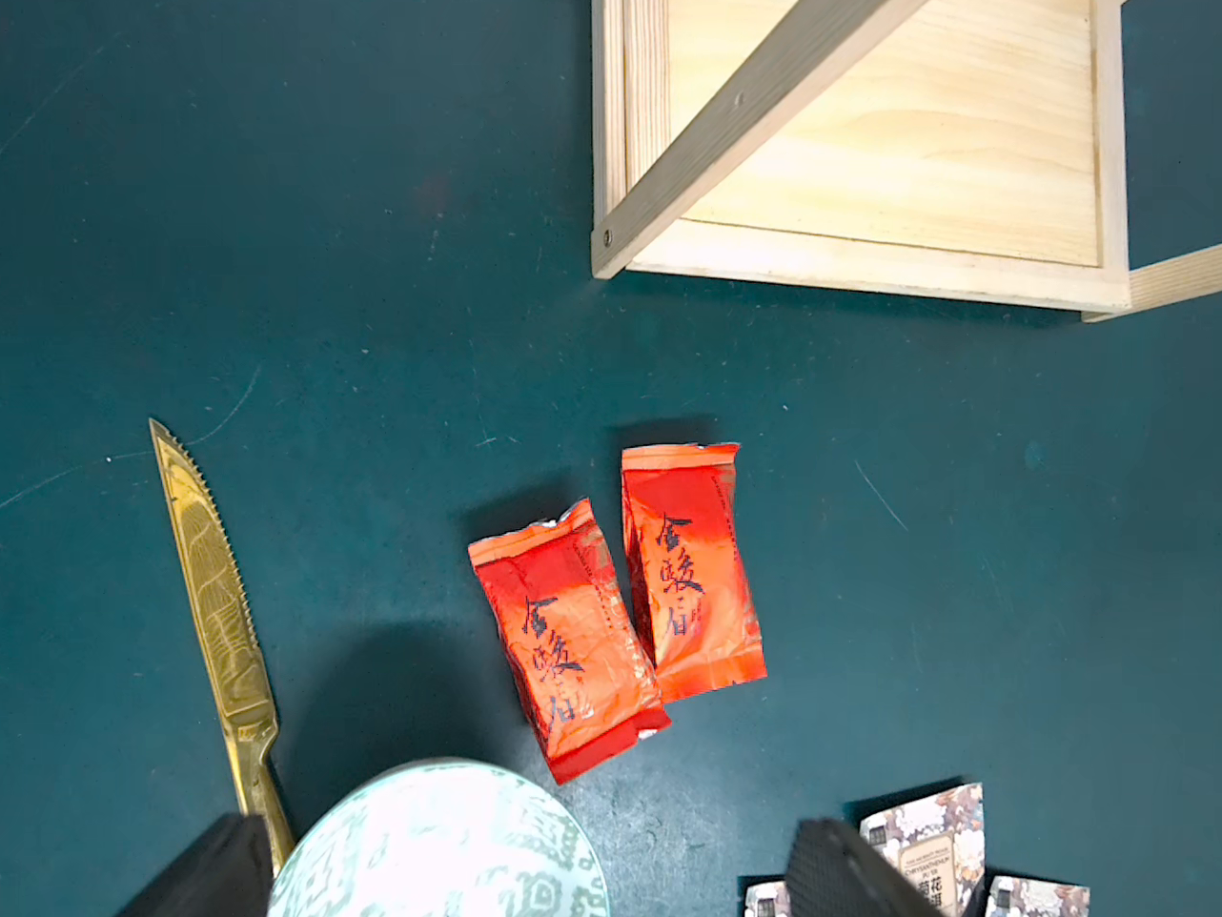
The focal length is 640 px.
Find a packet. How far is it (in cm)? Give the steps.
Location: (583, 673)
Opposite edges: (528, 526), (613, 756)
Apparent size = √((613 − 528)² + (756 − 526)²) = 245 px
True size ≈ 9.4 cm
Depth = focal length × true size / apparent size = 640 × 9.4 / 245 = 24.6 cm
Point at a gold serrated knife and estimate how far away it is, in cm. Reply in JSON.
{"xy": [209, 566], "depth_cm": 24.2}
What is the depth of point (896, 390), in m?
0.329
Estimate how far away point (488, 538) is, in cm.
25.9
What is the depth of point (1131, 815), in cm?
36.5
